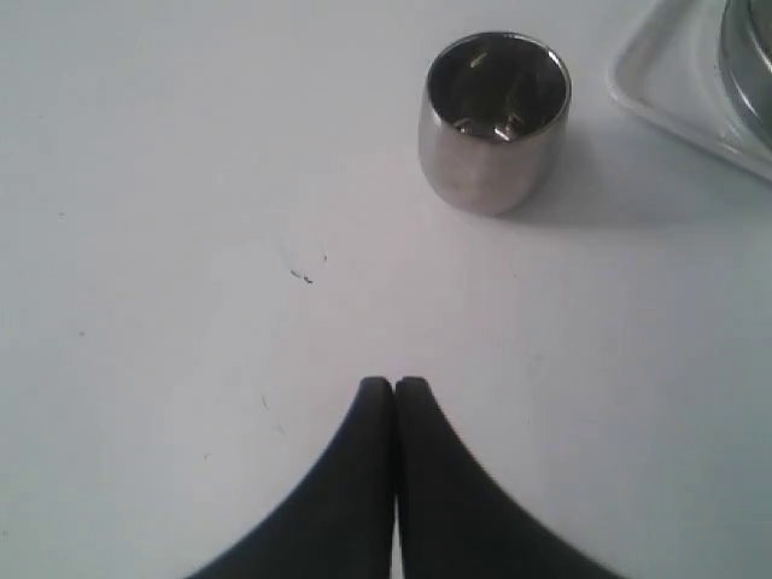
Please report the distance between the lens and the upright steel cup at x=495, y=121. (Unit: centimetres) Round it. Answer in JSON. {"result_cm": 33}
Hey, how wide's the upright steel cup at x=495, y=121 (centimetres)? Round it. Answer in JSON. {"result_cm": 7}
